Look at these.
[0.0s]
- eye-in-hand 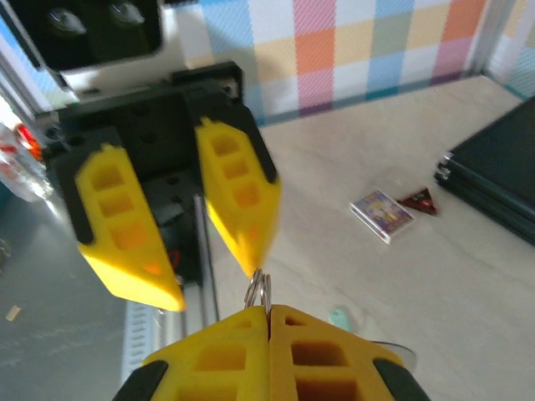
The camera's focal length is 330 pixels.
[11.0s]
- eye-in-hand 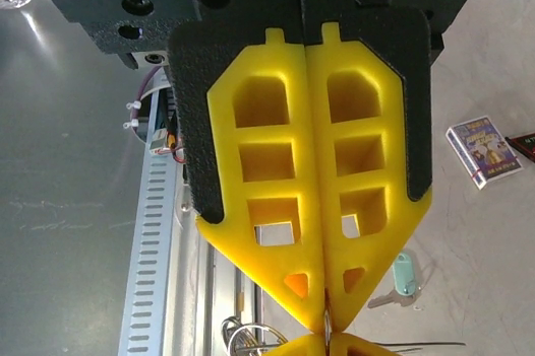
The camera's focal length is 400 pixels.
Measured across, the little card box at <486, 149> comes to 2.6 in.
